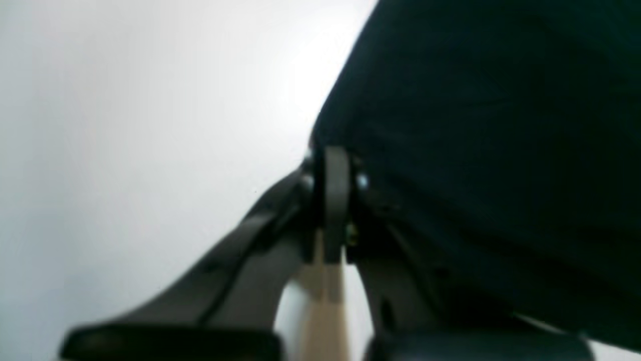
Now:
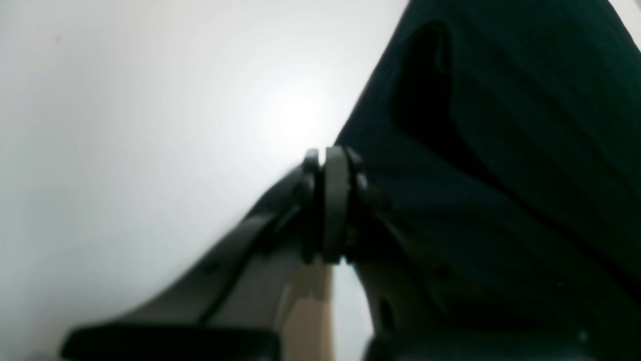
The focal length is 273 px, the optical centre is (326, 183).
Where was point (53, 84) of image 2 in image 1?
out of view
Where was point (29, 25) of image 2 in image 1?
out of view
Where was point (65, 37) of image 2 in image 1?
out of view
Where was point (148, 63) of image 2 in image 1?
out of view
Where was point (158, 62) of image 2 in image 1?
out of view
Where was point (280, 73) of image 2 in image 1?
out of view
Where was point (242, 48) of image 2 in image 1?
out of view
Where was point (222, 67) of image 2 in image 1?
out of view
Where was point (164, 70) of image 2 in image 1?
out of view
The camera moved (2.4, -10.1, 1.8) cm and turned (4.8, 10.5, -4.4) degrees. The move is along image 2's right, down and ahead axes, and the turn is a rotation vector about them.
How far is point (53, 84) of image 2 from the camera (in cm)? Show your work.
Same point in image 1: out of view, so can't triangulate
Depth by eye: about 10.2 cm
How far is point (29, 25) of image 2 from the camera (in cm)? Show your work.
Same point in image 1: out of view, so can't triangulate
Depth by eye: about 10.2 cm
